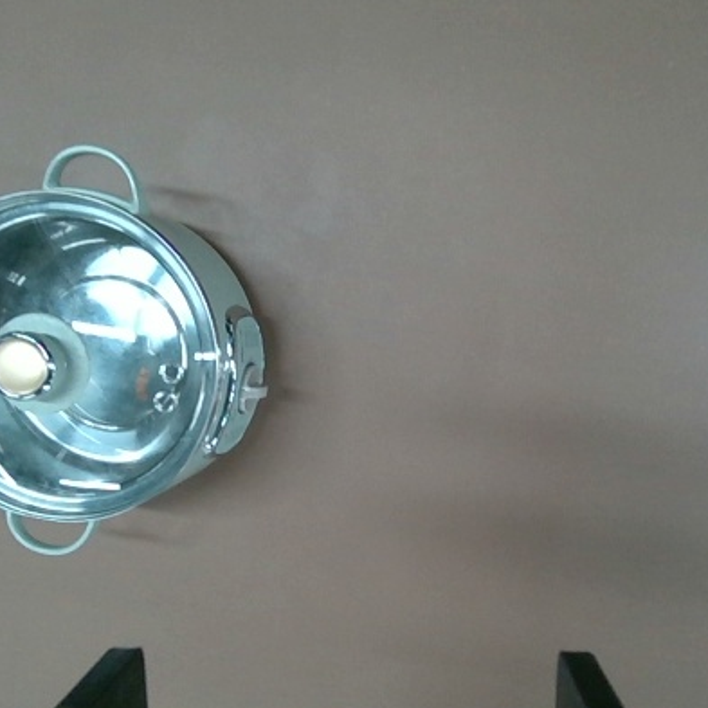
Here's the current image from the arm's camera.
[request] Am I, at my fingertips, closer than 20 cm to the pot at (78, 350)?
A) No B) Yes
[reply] A)
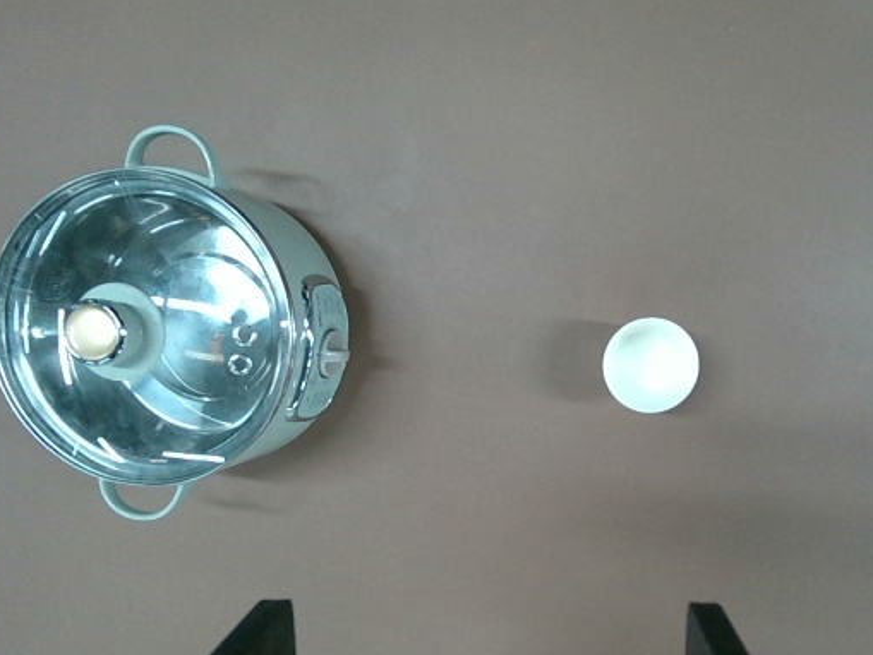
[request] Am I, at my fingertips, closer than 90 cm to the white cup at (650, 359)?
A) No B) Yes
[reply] B)
